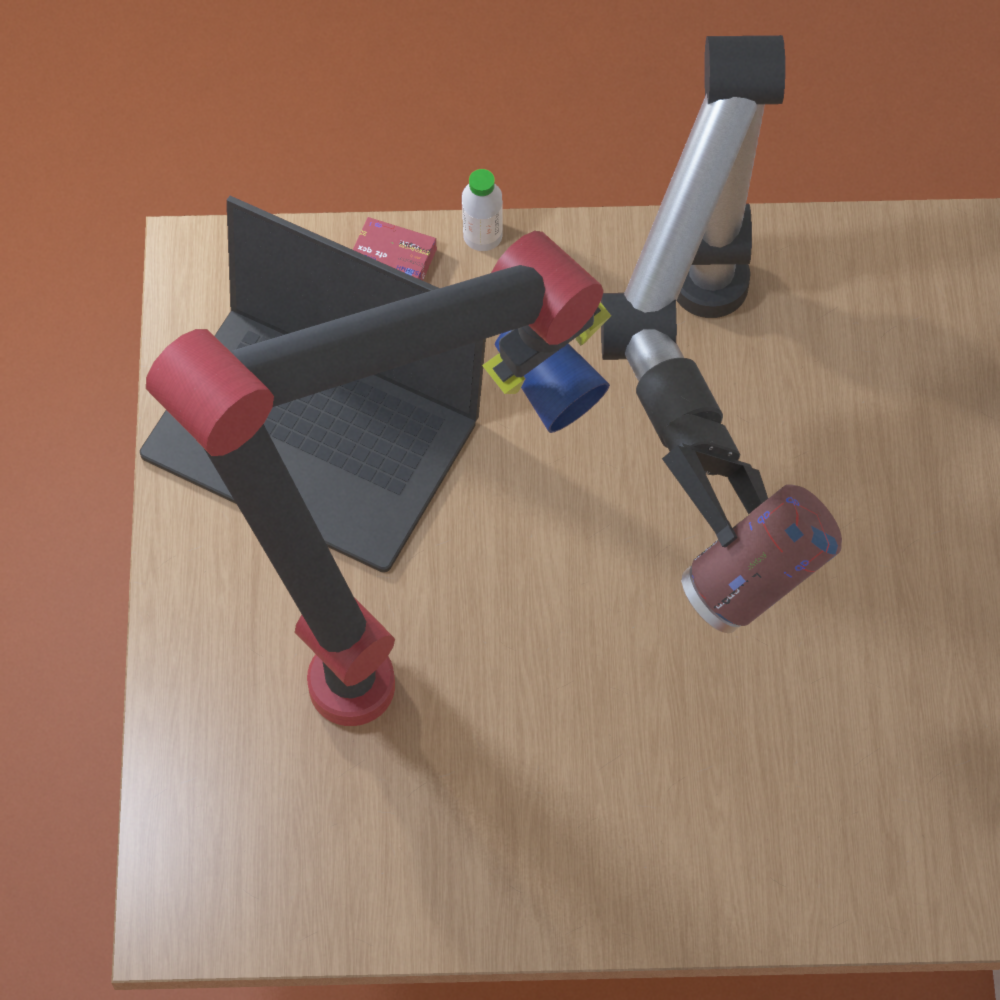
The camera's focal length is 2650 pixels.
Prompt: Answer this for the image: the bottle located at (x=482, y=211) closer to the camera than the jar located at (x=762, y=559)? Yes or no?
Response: No

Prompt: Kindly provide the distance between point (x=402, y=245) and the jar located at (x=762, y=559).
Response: 78 centimetres

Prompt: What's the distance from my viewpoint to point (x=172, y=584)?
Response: 301 centimetres

